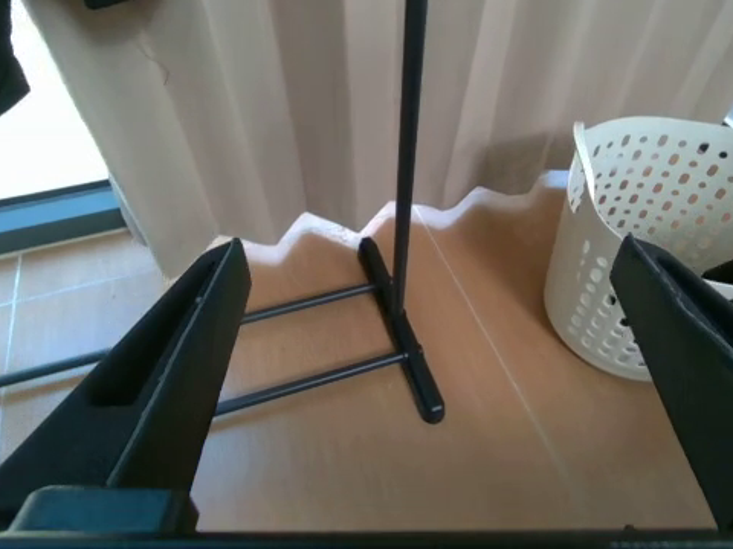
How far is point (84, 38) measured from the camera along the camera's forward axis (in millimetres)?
644

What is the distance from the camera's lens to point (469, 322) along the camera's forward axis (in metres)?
0.970

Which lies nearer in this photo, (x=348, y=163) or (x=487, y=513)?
(x=487, y=513)

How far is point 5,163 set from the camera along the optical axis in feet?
3.408

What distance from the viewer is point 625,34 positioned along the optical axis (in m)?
0.901

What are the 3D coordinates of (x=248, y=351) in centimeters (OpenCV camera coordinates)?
(-21.7, 14.2, 93.5)

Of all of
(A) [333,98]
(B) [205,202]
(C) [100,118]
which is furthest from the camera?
(B) [205,202]

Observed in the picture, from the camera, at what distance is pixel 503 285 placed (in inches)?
40.44

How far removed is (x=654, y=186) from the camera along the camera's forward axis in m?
0.928

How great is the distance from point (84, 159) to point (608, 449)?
1156 millimetres

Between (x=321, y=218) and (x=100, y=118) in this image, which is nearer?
(x=100, y=118)

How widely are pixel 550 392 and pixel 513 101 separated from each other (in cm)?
56.4

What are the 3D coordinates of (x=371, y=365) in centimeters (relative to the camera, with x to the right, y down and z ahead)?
(1.0, 16.1, 88.9)

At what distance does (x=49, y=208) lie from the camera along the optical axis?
108.6 cm

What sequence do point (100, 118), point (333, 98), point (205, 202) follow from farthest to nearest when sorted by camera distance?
1. point (205, 202)
2. point (333, 98)
3. point (100, 118)

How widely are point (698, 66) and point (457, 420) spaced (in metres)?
0.905

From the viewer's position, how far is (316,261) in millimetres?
1073

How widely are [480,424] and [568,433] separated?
15.1 cm

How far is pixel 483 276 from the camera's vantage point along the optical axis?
1.043m

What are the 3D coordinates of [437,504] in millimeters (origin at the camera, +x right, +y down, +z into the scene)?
(109, 353, 758)

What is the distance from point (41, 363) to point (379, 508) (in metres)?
0.656

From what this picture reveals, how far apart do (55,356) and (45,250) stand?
281 millimetres
